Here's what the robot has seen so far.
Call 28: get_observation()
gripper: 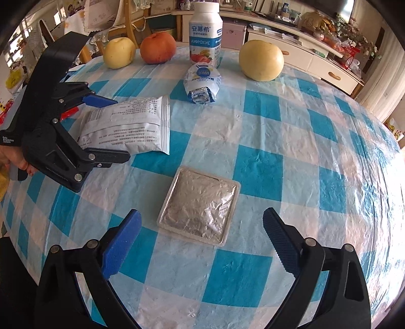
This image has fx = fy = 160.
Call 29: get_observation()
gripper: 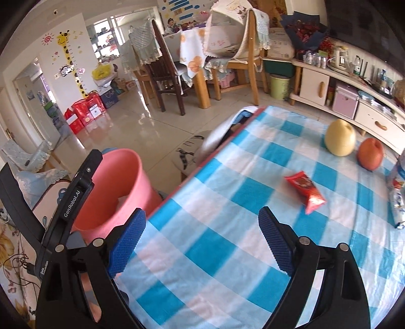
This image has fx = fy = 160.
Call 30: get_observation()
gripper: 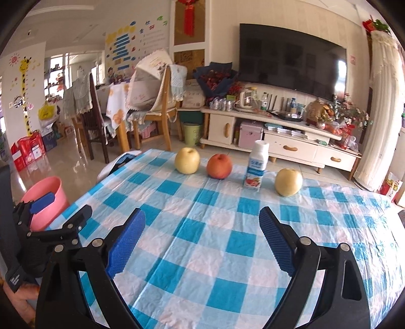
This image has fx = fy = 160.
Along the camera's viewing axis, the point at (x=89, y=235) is 25.9 cm out.
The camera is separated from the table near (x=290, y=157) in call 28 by 16.8 cm.
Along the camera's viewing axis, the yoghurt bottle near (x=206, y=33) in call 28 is 17.6 cm out.
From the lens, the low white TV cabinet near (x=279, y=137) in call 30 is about 131.0 cm away.
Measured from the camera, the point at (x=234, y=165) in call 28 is 16.4 cm away.
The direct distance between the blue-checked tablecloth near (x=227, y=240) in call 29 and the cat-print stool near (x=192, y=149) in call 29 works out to 48.5 cm.
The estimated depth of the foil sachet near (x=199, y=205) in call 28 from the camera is 13.6 cm.
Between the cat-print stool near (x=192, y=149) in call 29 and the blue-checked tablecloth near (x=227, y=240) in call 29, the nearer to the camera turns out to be the blue-checked tablecloth.
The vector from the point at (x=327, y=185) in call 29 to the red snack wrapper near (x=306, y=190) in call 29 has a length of 7.5 cm.
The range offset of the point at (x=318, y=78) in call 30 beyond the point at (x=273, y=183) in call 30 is 62.7 cm.
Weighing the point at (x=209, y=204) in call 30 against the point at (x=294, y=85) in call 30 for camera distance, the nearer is the point at (x=209, y=204) in call 30.
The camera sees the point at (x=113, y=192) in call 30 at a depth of 39.3 cm.
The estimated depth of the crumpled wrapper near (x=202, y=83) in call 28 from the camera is 19.1 cm.
